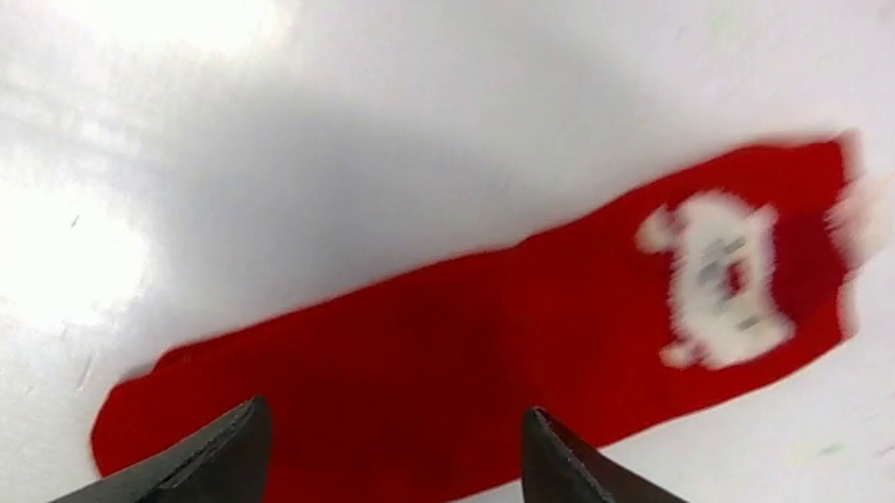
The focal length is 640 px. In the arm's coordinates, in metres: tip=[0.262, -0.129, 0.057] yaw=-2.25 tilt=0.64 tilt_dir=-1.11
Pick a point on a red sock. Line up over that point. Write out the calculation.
Red sock: at (679, 298)
Where the gripper would land: (351, 351)
Gap right in the image ≈ 0.114 m
Gap up in the image ≈ 0.010 m
Image right, in the arm's axes = (cos(yaw), sin(yaw)) = (cos(-2.25), sin(-2.25)) = (-0.628, -0.778)
Image up, in the arm's axes = (-sin(yaw), cos(yaw)) = (0.778, -0.628)
Move = gap right · image right + gap up · image up = 0.114 · (-0.628, -0.778) + 0.010 · (0.778, -0.628) = (-0.064, -0.095) m
Target = tip + move = (0.262, -0.129) + (-0.064, -0.095) = (0.198, -0.224) m
Length of the move = √((-0.064)² + (-0.095)²) = 0.115 m
Lined up before the move (within 0.02 m)? 0.115 ≥ 0.02, so no
